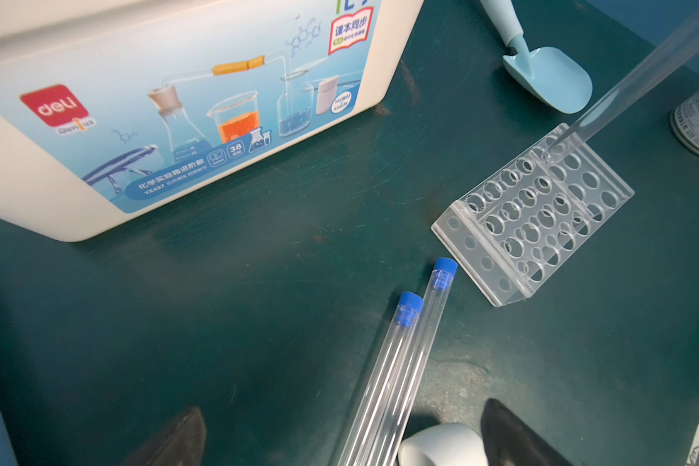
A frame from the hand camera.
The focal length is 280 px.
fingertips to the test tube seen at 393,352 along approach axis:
3.0 inches
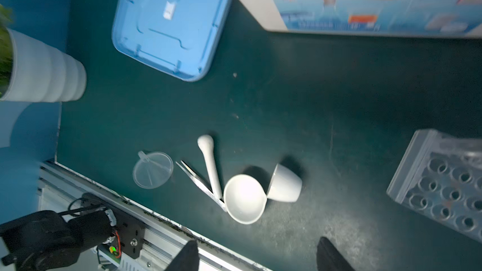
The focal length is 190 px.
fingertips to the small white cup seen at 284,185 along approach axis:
5.0 inches
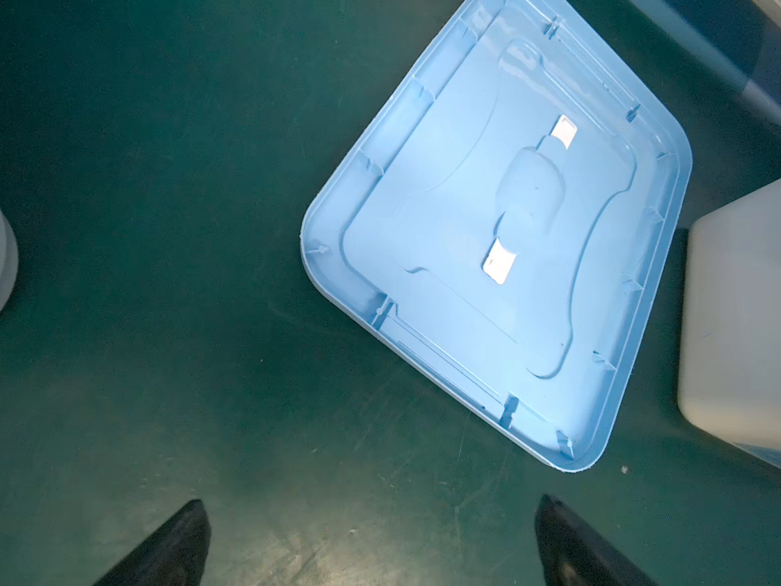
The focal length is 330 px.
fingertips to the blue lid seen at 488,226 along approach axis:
6.8 inches
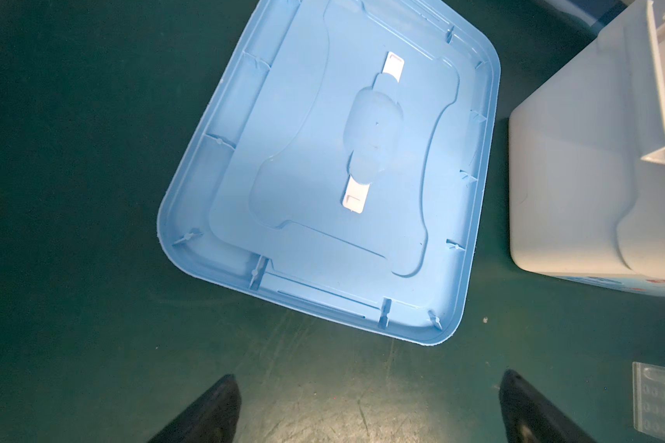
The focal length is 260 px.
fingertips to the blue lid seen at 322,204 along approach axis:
5.4 inches
